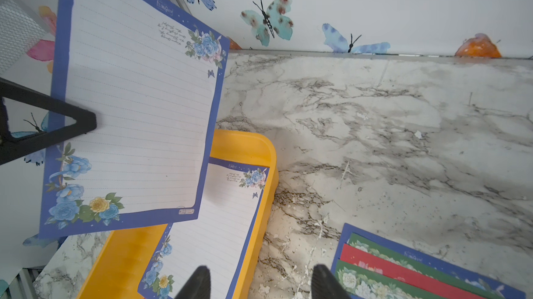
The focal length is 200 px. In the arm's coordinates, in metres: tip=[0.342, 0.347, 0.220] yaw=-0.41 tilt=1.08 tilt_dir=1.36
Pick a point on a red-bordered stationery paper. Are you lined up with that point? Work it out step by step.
Red-bordered stationery paper: at (354, 256)
Spot straight below the gripper: (312, 296)
Gap right in the image ≈ 0.058 m
Gap up in the image ≈ 0.040 m
Image right, in the arm's axes = (cos(yaw), sin(yaw)) = (cos(-0.41), sin(-0.41)) = (0.917, -0.399)
Image up, in the arm's axes = (-sin(yaw), cos(yaw)) = (0.399, 0.917)
Move = gap right × image right + gap up × image up = 0.058 × (0.917, -0.399) + 0.040 × (0.399, 0.917) = (0.069, 0.014) m
Target = tip + move = (0.342, 0.347) + (0.069, 0.014) = (0.411, 0.361) m
Length of the move = √(0.069² + 0.014²) = 0.070 m
Lined up (within 0.02 m)? 0.070 ≥ 0.02, so no
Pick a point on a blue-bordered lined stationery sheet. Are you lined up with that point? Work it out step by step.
Blue-bordered lined stationery sheet: at (141, 60)
Spot straight below the gripper: (312, 296)
Gap right in the image ≈ -0.098 m
Gap up in the image ≈ 0.161 m
Image right, in the arm's axes = (cos(yaw), sin(yaw)) = (cos(-0.41), sin(-0.41)) = (0.917, -0.399)
Image up, in the arm's axes = (-sin(yaw), cos(yaw)) = (0.399, 0.917)
Move = gap right × image right + gap up × image up = -0.098 × (0.917, -0.399) + 0.161 × (0.399, 0.917) = (-0.026, 0.187) m
Target = tip + move = (0.342, 0.347) + (-0.026, 0.187) = (0.316, 0.534) m
Length of the move = √((-0.026)² + 0.187²) = 0.189 m
Lined up (within 0.02 m)? 0.189 ≥ 0.02, so no
